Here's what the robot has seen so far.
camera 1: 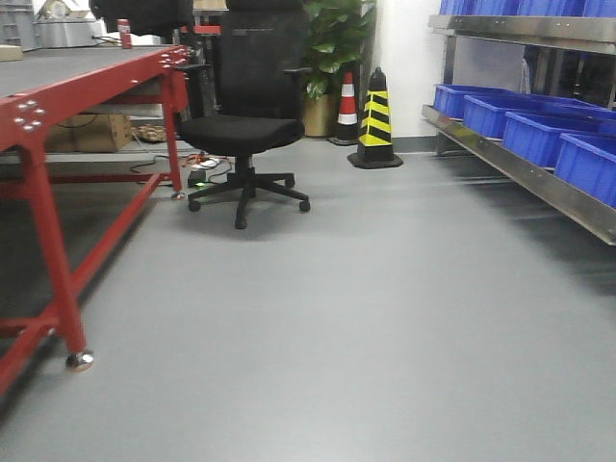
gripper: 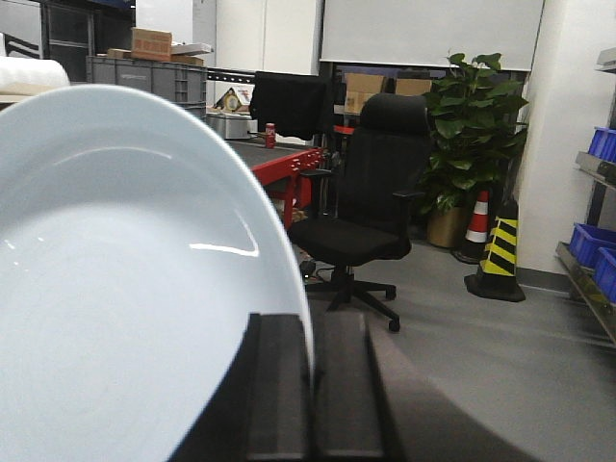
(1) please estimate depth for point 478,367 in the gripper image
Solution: 2.05 metres.
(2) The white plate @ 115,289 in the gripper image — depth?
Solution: 0.17 metres.
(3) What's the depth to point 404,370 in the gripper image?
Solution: 0.09 metres.
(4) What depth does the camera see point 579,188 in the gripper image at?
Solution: 2.74 metres.
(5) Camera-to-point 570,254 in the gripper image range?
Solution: 2.54 metres.
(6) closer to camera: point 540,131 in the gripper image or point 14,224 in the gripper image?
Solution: Point 14,224 in the gripper image.
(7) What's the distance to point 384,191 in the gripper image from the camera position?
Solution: 2.42 metres.
